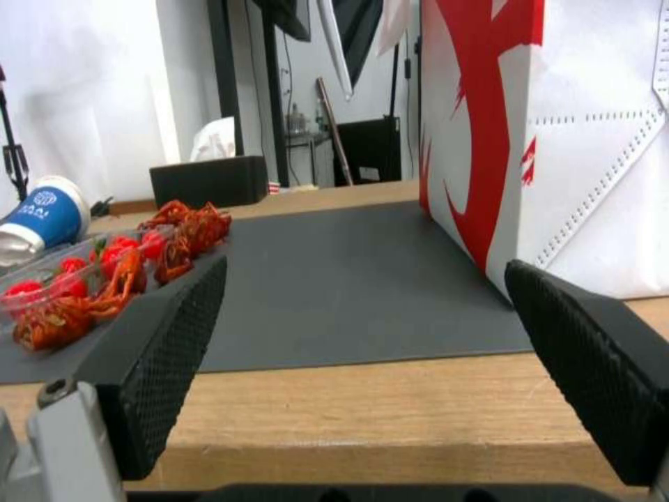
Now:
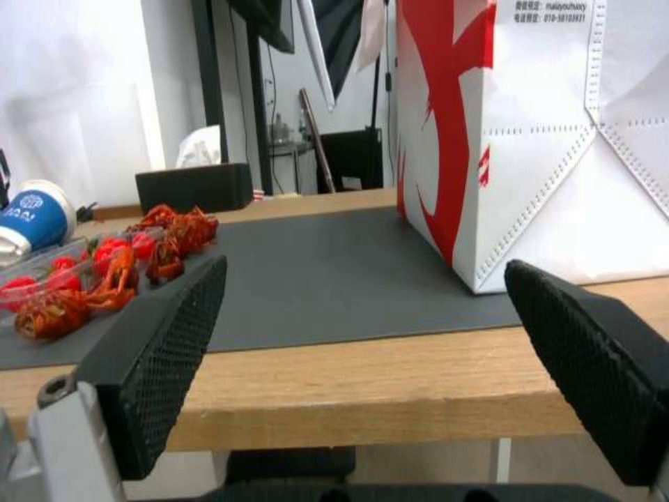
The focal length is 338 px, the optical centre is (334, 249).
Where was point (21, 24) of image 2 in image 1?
[38, 19]
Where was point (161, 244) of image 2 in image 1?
[171, 243]
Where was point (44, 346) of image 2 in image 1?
[44, 358]
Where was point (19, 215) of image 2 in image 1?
[32, 212]
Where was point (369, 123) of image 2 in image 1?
[388, 112]
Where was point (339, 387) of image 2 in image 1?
[361, 422]
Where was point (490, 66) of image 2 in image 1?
[539, 42]
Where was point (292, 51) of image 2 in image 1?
[308, 39]
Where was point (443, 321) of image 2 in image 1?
[479, 340]
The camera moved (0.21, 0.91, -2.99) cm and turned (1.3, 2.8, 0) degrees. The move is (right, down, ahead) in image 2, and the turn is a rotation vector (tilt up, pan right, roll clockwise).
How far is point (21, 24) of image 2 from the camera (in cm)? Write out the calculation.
In image 1: (38, 19)
Lens distortion: small, but non-square pixels can throw off triangulation
Depth by eye ~ 80.2 cm
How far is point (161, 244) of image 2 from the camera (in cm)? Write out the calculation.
In image 1: (171, 243)
Lens distortion: small
Corrected for the turn = (171, 243) rotated by (-1.3, -2.8, 0) degrees = (150, 251)
Parallax in x = 150 - 161 = -11 px
Pixels from centre = 150 - 334 = -184 px
Depth = (focal length * move right - pixels from centre * move ahead) / parallax = (338 * 0.21 - (-184) * (-2.99)) / (-11) = (70.98 - 550.16) / (-11) = -479.18 / (-11) = 43.6 cm
